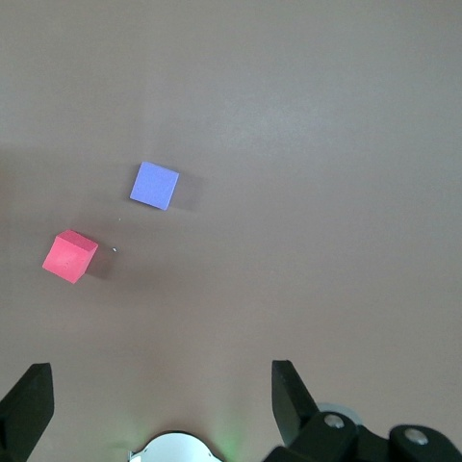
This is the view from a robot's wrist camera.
Would you say the violet-looking cube @ (156, 180) is left or right of the gripper?
A. right
B. left

B

How much reach is still needed along the approach axis to get level with the violet-looking cube @ (156, 180)?
A. 10.4 inches
B. 27.5 inches
C. 16.9 inches

C

